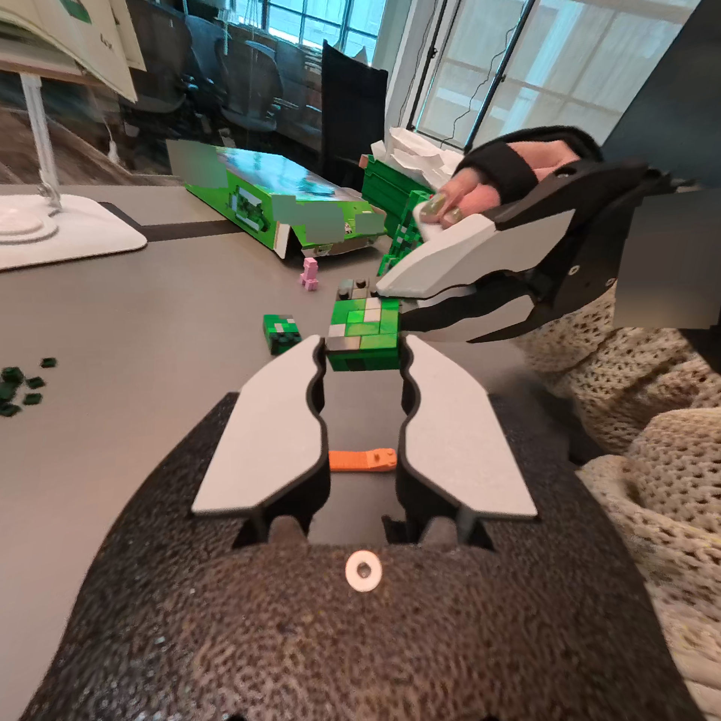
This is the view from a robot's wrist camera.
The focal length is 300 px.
the booklet stand seen at (58, 230) depth estimate: 360 millimeters.
the small green cube seen at (281, 333) depth estimate: 319 millimeters.
the grey table seen at (156, 351) depth estimate: 278 millimeters.
the surface at (510, 415) depth estimate: 86 millimeters.
the orange brick separator seen at (362, 460) depth estimate: 249 millimeters.
the surface at (319, 395) depth estimate: 104 millimeters.
the grey table seen at (156, 351) to the small green cube seen at (281, 333) dist: 114 millimeters.
measured depth of the surface at (463, 268): 135 millimeters.
